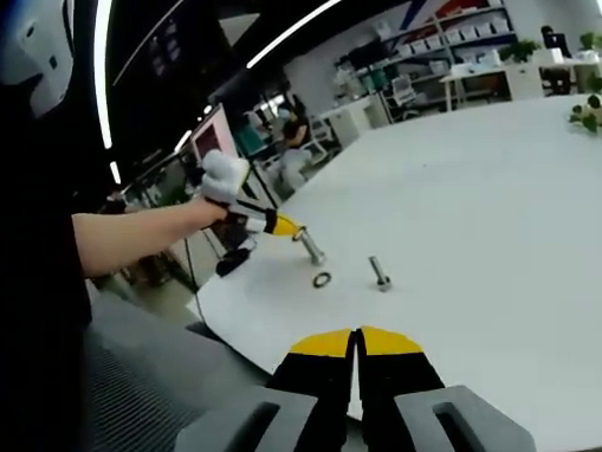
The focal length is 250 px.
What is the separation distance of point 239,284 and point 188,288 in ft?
8.713

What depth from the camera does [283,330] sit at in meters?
0.377

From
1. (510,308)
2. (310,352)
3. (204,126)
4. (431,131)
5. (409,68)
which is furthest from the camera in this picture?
(409,68)

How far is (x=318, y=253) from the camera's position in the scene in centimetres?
47.1

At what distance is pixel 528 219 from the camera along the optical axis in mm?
265

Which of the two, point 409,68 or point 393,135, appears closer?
point 393,135

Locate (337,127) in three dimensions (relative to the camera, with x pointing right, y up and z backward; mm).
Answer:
(519, 1490, -3531)

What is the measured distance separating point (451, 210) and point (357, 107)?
11.860 ft

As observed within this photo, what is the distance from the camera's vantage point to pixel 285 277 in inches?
19.71

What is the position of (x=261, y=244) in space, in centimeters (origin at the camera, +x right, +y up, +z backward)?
(-11.1, -5.1, -69.8)

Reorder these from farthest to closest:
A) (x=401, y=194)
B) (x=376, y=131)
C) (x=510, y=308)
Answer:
(x=376, y=131) → (x=401, y=194) → (x=510, y=308)

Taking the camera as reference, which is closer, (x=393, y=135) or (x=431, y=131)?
(x=431, y=131)

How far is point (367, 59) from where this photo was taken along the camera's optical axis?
3348 mm

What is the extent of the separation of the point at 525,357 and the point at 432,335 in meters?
0.115

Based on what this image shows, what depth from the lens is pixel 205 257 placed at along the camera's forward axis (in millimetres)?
2196

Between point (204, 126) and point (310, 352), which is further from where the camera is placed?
point (204, 126)

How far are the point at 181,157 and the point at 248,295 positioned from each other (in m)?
5.272

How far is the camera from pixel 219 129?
837 millimetres

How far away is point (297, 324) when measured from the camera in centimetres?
37.2

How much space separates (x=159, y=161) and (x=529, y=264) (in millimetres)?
5825

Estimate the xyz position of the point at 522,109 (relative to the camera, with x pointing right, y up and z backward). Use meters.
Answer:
(0.807, 0.443, -0.580)

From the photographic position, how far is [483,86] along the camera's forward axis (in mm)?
3037

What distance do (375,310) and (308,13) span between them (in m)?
5.475
